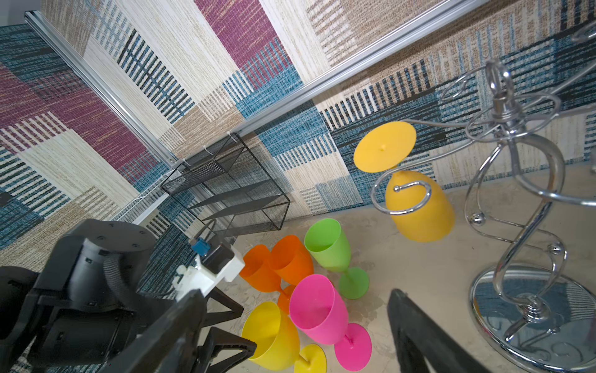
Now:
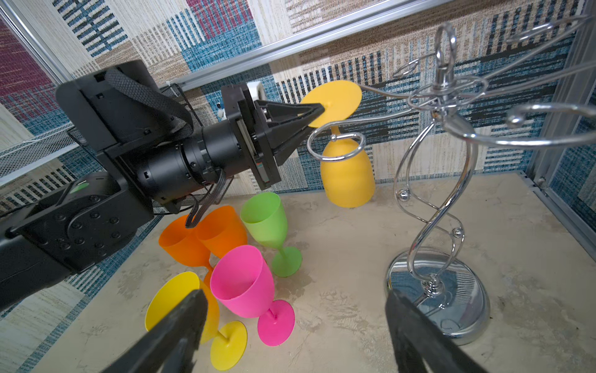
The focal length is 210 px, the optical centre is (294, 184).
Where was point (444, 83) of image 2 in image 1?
[505, 111]
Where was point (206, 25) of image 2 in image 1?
[254, 78]
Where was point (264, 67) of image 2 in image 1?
[307, 102]
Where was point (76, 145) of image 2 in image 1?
[167, 194]
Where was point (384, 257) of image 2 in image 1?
[463, 275]
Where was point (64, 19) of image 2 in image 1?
[151, 101]
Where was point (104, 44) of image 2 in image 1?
[179, 112]
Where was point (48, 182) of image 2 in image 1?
[151, 226]
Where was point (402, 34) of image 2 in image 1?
[446, 36]
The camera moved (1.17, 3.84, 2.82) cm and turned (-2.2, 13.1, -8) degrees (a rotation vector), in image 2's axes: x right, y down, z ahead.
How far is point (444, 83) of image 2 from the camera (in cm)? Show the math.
Match in image 1: (505, 111)
Lens distortion: small, but non-square pixels can throw off triangulation
Depth by eye ~ 17.6 cm
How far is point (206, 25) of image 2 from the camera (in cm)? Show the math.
Match in image 1: (254, 78)
Lens distortion: small, but non-square pixels can throw off triangulation
Depth by eye ~ 47.3 cm
